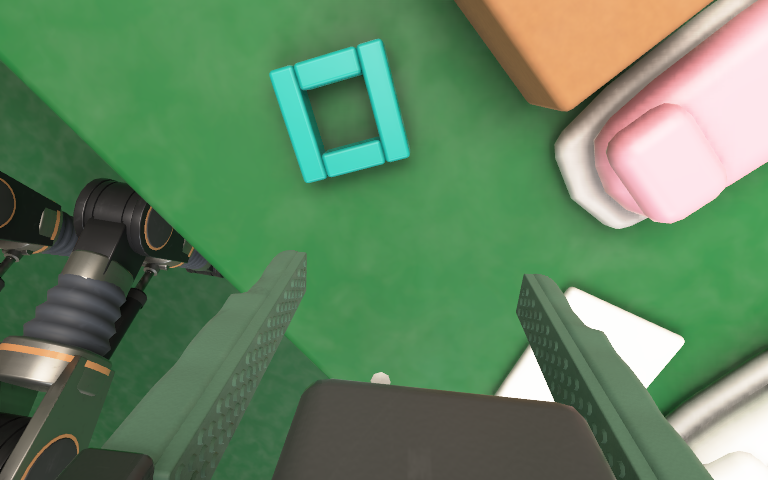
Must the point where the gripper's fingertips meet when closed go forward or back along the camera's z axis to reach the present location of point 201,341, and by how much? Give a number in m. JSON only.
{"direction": "back", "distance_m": 0.061}

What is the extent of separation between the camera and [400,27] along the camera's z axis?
30.0cm

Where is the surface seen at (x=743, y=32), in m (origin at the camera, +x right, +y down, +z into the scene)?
(0.201, -0.116, 0.245)

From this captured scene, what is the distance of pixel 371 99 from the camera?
0.30 metres

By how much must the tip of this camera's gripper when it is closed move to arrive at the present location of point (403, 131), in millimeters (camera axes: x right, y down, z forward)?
(3, -91, 136)

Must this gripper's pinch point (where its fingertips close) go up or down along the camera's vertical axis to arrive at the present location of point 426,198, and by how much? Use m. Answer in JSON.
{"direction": "up", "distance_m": 0.048}

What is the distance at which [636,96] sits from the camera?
0.27 metres

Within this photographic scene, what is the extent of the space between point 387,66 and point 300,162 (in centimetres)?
8.9

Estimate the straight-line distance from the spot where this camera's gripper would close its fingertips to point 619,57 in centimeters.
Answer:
16.7

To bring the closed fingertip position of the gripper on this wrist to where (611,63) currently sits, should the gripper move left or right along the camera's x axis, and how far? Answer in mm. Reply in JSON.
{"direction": "right", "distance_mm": 107}

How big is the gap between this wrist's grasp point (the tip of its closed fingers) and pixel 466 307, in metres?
0.22

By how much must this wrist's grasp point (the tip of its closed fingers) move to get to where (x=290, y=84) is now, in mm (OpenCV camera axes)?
(-74, -121, 129)

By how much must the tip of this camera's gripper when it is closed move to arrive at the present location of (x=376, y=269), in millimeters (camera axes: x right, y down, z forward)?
(-17, 8, 196)

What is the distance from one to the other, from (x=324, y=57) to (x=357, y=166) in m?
0.07

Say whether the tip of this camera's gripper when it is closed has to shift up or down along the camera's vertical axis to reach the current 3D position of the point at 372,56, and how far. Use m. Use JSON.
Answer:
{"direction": "up", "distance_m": 0.136}

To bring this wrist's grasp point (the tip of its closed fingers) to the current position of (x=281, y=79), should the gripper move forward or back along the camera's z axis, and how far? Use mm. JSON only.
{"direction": "forward", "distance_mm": 128}

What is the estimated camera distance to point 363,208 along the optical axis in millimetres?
346

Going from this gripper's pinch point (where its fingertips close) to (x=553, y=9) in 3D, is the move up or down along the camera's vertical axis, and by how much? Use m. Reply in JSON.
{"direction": "up", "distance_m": 0.132}

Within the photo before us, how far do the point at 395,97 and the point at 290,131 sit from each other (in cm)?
7.7

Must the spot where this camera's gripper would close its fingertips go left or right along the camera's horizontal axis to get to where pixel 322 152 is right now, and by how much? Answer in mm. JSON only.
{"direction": "left", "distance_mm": 56}
